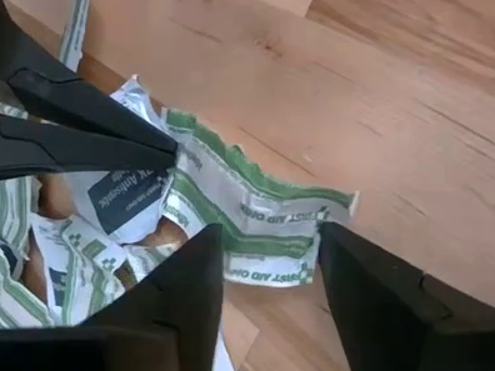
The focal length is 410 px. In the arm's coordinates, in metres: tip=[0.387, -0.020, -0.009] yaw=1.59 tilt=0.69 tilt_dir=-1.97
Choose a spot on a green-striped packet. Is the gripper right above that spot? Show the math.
Green-striped packet: at (253, 209)
Going straight down, the gripper lands at: (278, 237)
Offset right in the image: about -0.007 m
Offset up in the image: about 0.007 m
Image right, in the arm's axes = (cos(yaw), sin(yaw)) = (cos(1.59), sin(1.59)) = (-0.019, 1.000)
Image up, in the arm's axes = (-sin(yaw), cos(yaw)) = (-1.000, -0.019)
Move = offset right * image right + offset up * image up = -0.007 * (-0.019, 1.000) + 0.007 * (-1.000, -0.019) = (-0.007, -0.007) m
New position = tip + move = (0.387, -0.020) + (-0.007, -0.007) = (0.380, -0.027) m
Distance to move = sqrt((-0.007)^2 + (-0.007)^2) = 0.010 m
Lined up (within 0.02 m)? 0.010 < 0.02, so yes
